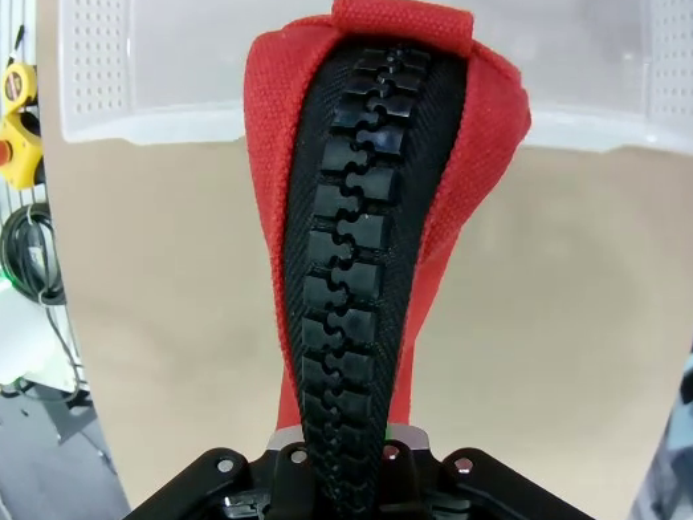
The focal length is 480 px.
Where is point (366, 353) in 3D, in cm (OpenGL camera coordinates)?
(0.3, -1.5, -7.7)

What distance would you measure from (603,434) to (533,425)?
70 millimetres

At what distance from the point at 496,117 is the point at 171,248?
364 millimetres

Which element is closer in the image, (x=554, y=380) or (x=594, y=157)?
(x=594, y=157)

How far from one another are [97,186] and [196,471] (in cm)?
37.4

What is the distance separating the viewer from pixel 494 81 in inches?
3.32

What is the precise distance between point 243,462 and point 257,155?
67mm

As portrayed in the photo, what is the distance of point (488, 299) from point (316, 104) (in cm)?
30.3

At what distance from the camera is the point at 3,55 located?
0.522 m

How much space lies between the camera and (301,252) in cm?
7.8

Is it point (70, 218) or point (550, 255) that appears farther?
point (70, 218)

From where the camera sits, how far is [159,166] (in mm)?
377

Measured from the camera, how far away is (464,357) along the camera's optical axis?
373mm

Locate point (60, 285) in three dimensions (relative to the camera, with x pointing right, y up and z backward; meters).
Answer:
(-0.399, -0.035, -0.591)

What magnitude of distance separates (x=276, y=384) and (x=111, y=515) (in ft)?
7.561

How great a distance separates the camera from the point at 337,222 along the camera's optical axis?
0.243 feet

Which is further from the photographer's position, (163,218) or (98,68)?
(163,218)

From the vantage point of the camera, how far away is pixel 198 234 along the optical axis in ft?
1.275

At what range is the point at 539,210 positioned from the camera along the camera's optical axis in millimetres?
325

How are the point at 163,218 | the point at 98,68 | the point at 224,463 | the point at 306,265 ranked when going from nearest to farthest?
the point at 306,265
the point at 224,463
the point at 98,68
the point at 163,218

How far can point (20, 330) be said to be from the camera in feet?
1.887

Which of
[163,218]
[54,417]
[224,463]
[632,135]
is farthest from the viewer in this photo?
[54,417]

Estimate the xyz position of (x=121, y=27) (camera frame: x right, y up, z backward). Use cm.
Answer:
(-18.2, 18.9, -33.0)
